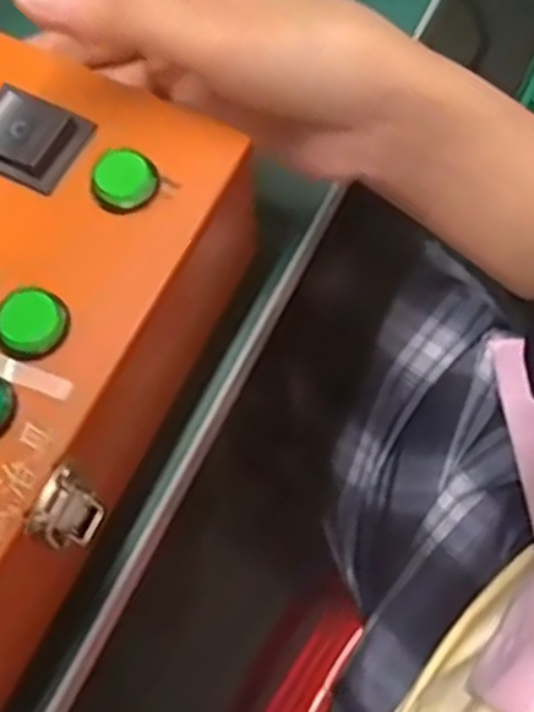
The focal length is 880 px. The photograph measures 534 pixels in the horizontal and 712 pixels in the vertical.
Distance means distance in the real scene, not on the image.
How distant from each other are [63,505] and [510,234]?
0.503 feet

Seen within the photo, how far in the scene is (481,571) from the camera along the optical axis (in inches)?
16.86

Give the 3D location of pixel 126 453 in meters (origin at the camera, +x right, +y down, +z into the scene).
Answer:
(-0.041, 0.028, 0.264)

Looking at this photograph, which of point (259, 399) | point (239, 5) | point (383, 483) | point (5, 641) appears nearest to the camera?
point (239, 5)

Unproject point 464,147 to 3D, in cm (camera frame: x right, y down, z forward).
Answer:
(5.7, -6.0, 24.7)

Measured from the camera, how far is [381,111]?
0.237 m

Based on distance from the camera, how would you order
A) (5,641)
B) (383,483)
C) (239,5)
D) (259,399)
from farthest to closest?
(259,399)
(383,483)
(5,641)
(239,5)

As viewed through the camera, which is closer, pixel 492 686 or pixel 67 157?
pixel 67 157

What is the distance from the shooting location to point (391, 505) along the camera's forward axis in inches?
19.53

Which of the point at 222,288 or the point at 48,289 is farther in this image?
the point at 222,288

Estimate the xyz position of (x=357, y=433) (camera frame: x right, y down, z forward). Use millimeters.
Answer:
(54, 46, 528)

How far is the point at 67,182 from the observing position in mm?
234

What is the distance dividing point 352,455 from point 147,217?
0.324m

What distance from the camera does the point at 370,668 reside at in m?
0.426

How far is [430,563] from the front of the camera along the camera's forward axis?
43.3 centimetres

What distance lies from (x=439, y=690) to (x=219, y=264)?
0.215m

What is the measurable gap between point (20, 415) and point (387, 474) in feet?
1.066

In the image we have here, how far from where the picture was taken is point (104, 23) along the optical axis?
219 mm

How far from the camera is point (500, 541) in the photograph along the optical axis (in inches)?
16.85

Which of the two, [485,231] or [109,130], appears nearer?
[109,130]

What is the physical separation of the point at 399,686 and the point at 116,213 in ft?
0.945

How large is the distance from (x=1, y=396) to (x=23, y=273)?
3.4 cm

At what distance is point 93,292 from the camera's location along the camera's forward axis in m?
0.225
